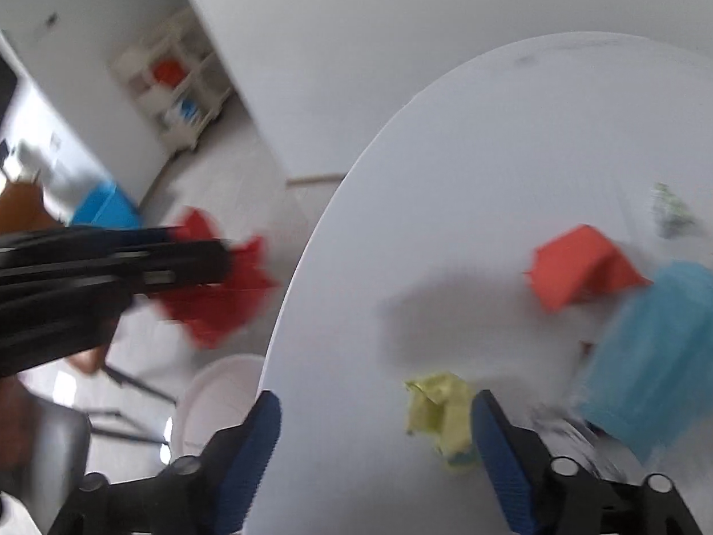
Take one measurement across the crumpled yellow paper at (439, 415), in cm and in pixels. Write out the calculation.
Physical size ≈ 4.1 cm
Opposite edges: (439, 371), (439, 453)
Apparent size = 453 - 371 = 82 px
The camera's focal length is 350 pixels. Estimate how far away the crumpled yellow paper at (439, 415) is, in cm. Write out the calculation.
Distance = focal length · physical size / apparent size = 350 · 4.1 / 82 = 17.5 cm
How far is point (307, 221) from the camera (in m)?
1.312
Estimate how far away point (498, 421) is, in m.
0.093
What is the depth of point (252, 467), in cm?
8.5
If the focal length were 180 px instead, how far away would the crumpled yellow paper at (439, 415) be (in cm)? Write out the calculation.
Distance = focal length · physical size / apparent size = 180 · 4.1 / 82 = 9.0 cm
